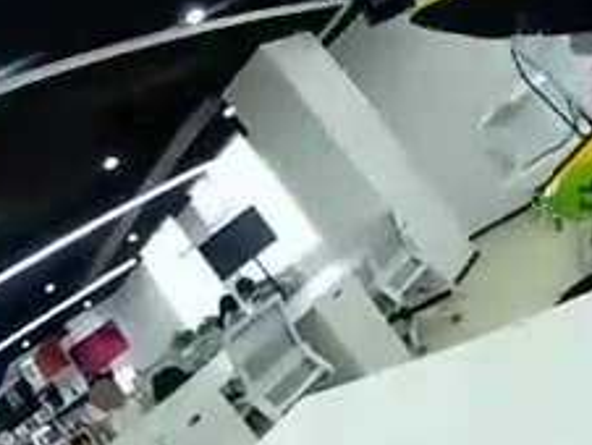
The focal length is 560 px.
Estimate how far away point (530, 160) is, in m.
2.377
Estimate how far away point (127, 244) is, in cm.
594.0
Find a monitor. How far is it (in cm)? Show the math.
Position in the image: (244, 236)
Opposite edges: (209, 265), (263, 223)
Size in pixels = √((263 - 209)² + (265 - 223)²) = 68 px
True size ≈ 55.9 cm
Distance from the camera = focal length × true size / size in pixels = 560 × 55.9 / 68 = 460.4 cm
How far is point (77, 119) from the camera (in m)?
4.013
